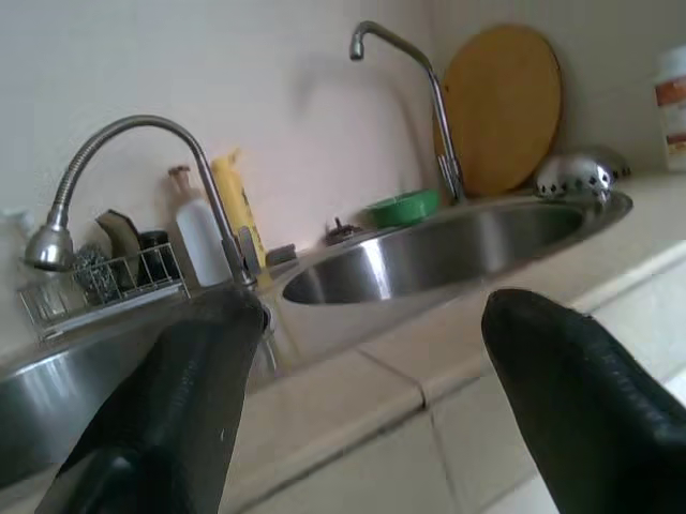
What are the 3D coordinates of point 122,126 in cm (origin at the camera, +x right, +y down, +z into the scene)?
(-25.5, -15.1, 50.2)

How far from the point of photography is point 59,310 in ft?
1.94

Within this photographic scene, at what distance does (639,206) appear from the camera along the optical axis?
15.72 inches

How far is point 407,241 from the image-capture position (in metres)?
0.72

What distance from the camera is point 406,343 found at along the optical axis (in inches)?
10.01

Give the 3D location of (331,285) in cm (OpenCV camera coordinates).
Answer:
(-1.8, 4.2, 65.3)

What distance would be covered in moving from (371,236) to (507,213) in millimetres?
218

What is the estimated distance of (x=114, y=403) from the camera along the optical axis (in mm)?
62

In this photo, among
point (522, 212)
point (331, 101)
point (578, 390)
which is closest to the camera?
point (578, 390)

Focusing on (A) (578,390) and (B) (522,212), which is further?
(B) (522,212)

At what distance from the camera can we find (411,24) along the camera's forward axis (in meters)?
0.84

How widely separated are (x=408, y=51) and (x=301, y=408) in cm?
69.2

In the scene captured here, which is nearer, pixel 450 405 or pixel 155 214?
pixel 450 405

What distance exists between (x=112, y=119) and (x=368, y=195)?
1.428 feet

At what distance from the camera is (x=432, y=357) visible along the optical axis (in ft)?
0.75

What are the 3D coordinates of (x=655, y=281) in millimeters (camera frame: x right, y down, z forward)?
(187, 14, 258)

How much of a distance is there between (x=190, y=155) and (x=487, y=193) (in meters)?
0.51

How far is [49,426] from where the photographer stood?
51.0cm

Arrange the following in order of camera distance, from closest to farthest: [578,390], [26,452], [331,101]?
[578,390]
[26,452]
[331,101]

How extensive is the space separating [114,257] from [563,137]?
68.9 centimetres

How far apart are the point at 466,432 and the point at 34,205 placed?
65.5 centimetres

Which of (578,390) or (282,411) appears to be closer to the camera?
(578,390)

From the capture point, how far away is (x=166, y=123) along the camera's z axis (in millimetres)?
548
